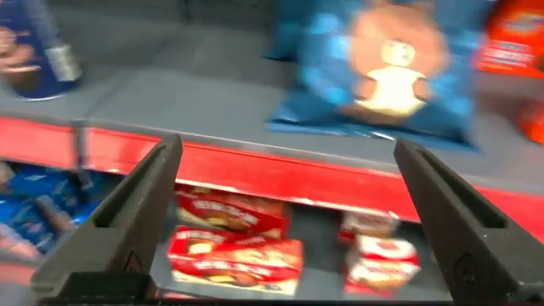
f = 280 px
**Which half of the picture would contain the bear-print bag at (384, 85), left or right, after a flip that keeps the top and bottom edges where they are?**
Left

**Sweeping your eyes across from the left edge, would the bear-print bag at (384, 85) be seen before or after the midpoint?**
After

